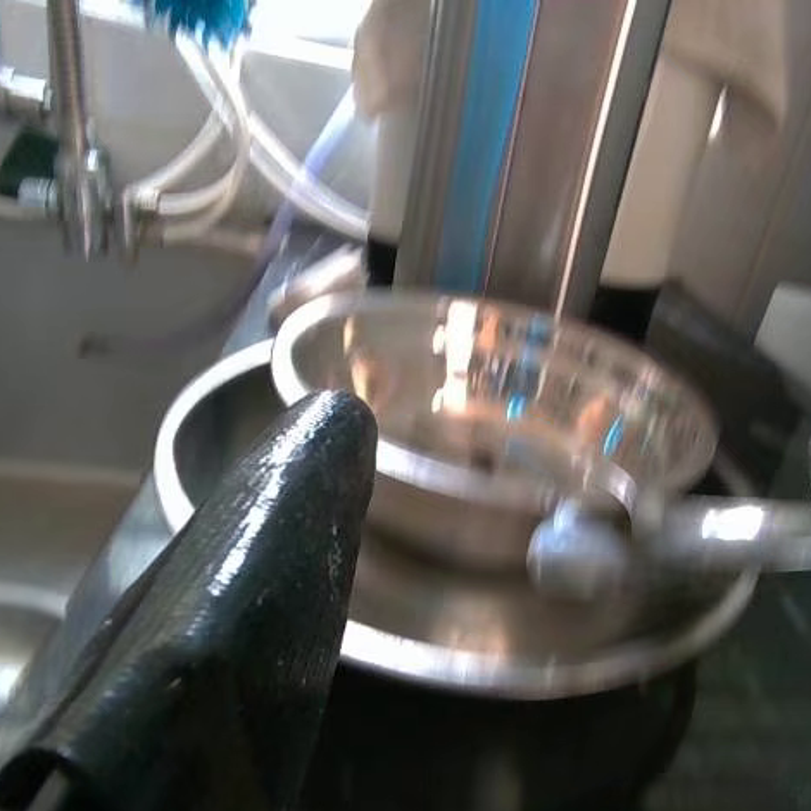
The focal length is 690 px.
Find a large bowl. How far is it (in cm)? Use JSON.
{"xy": [511, 409], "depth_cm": 26.5}
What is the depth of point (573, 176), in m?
0.330
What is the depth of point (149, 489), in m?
0.222
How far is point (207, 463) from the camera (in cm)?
20.3
